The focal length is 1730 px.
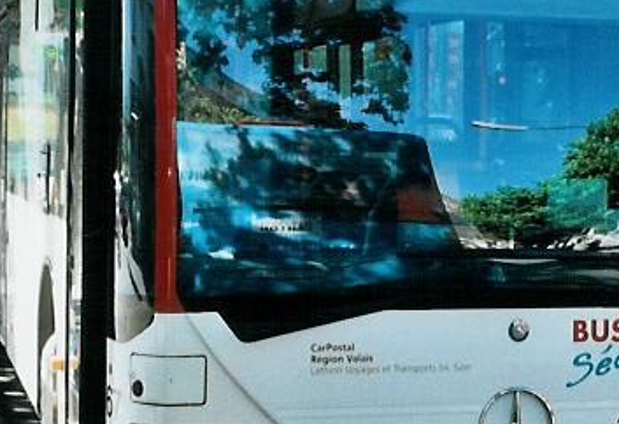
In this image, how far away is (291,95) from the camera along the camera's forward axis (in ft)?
18.3

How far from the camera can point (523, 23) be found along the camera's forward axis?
18.7 feet

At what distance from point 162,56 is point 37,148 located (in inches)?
124

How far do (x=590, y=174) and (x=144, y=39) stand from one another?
1.54 metres

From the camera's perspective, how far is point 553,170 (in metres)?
5.69

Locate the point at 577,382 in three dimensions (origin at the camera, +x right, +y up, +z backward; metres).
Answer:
(0.92, -0.59, -5.87)

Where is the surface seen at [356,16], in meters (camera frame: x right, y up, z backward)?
(0.15, 0.64, -5.64)

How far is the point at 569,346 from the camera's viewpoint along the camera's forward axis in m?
5.84

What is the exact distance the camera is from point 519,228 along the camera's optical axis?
5.73 metres

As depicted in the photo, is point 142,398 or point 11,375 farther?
point 11,375

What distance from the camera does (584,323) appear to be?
5.85 metres

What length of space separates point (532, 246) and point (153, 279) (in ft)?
4.12

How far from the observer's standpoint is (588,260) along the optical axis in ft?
19.1

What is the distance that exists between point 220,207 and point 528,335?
1132mm

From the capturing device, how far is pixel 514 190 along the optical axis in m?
5.68

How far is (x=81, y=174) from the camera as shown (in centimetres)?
668

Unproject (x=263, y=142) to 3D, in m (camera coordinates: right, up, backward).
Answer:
(-0.15, 0.22, -5.57)

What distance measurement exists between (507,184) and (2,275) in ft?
21.1

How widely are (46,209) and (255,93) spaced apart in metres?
2.93
